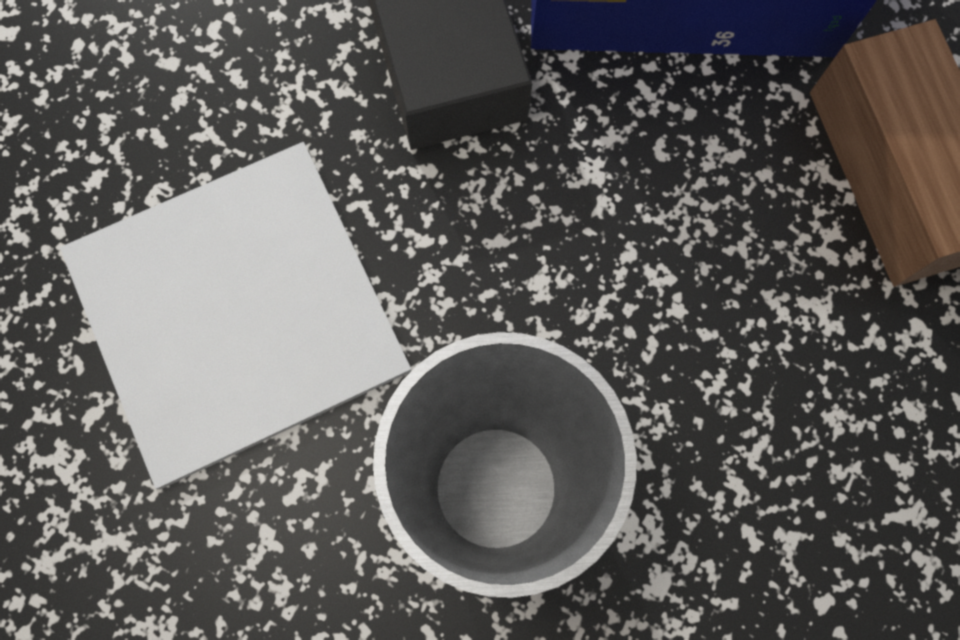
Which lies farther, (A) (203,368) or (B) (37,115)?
(B) (37,115)

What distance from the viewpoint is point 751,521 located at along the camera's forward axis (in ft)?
1.157

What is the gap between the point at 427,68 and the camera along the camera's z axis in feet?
1.181

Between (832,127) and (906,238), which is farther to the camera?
(832,127)

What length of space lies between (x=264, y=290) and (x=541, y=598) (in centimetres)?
15.5

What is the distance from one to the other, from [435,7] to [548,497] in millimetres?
190

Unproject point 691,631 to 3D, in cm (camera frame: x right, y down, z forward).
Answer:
(7.6, 11.2, 34.3)

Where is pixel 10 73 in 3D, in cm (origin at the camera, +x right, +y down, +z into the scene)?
(-19.4, -10.2, 39.4)

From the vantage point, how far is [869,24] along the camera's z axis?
0.403m

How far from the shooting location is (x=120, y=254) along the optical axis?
0.371 metres

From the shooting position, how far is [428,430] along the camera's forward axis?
0.303 metres

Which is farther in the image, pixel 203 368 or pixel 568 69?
pixel 568 69

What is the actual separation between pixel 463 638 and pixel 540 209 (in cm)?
16.6

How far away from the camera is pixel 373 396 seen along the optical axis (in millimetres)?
363

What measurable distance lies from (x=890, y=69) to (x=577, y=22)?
4.68 inches

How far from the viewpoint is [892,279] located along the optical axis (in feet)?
1.227

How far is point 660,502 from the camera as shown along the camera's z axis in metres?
0.354
